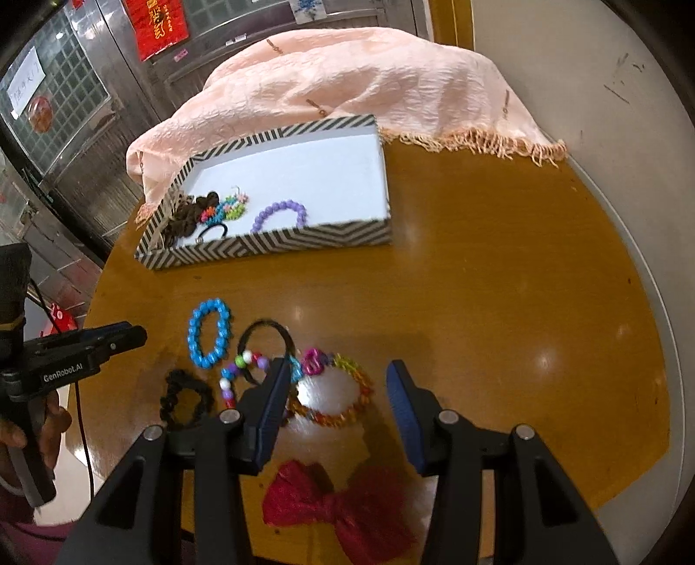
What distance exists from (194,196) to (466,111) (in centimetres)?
44.8

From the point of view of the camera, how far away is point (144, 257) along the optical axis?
27.9 cm

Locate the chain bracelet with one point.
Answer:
(343, 400)

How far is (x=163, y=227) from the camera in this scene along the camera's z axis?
296 mm

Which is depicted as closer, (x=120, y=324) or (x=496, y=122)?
(x=120, y=324)

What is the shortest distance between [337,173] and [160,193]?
347 mm

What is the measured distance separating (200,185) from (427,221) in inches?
14.41

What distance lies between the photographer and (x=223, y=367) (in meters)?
0.222

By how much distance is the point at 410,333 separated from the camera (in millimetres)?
203

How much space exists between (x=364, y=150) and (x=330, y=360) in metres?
0.286

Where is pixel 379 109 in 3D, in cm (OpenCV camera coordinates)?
(6.7, -29.3, 33.8)

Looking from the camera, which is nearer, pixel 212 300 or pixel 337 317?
pixel 337 317

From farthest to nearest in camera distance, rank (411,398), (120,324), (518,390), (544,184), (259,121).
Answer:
1. (259,121)
2. (544,184)
3. (120,324)
4. (518,390)
5. (411,398)

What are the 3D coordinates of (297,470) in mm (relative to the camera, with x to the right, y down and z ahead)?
(-26, 116, 150)

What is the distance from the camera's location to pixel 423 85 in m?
0.268

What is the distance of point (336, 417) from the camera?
181 mm

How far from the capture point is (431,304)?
8.29 inches

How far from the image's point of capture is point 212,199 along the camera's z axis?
31.8 cm
